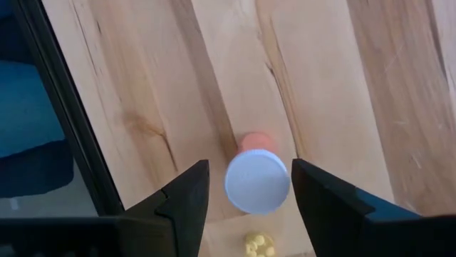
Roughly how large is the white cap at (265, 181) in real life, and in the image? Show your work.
True span ≈ 2.6 cm
Opposite edges: (224, 181), (289, 181)
Span in the image = 289 - 224 = 65 px
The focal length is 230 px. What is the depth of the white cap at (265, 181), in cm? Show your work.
Depth = focal length * true span / span in the image = 230 * 2.6 / 65 = 9.2 cm
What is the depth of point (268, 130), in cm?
14.7
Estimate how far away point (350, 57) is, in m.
0.136
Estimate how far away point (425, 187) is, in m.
0.144
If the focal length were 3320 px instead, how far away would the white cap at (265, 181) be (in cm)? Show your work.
Depth = focal length * true span / span in the image = 3320 * 2.6 / 65 = 132.8 cm
